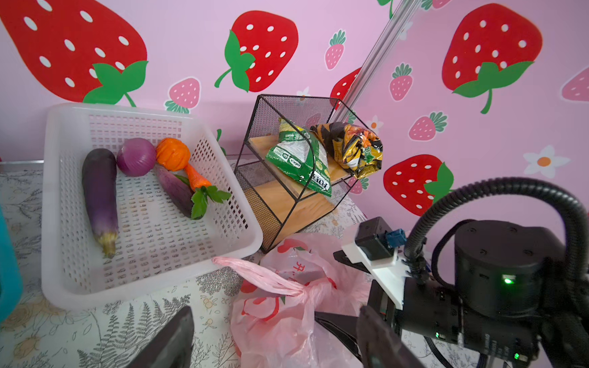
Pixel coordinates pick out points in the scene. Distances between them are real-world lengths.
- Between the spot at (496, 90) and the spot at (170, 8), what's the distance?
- About 70.5 cm apart.
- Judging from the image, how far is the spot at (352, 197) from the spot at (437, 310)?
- approx 62.5 cm
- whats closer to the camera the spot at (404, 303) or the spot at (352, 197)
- The spot at (404, 303) is closer.
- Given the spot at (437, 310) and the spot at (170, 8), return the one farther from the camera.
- Looks like the spot at (170, 8).
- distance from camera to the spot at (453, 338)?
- Maybe 23.7 cm.
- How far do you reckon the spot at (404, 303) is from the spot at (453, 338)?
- Around 4.8 cm, point to point.
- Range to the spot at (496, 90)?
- I'd estimate 56.5 cm.
